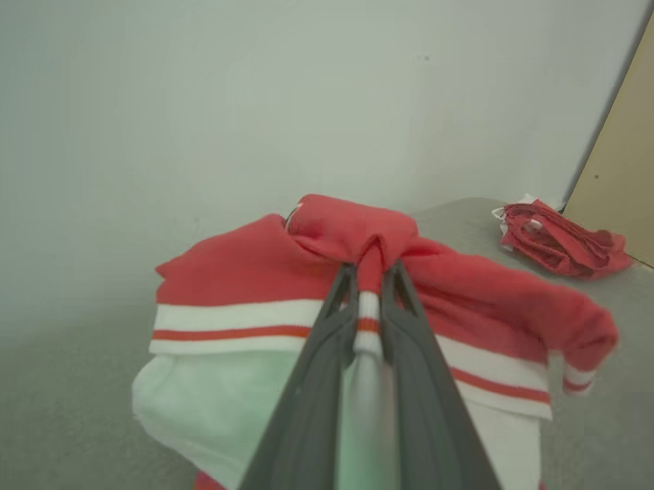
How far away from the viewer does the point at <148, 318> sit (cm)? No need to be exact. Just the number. 29
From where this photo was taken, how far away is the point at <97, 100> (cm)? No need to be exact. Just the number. 35
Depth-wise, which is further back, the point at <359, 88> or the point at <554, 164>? point at <554, 164>
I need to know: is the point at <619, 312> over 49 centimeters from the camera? no
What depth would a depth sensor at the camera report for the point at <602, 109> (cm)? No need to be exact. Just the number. 96
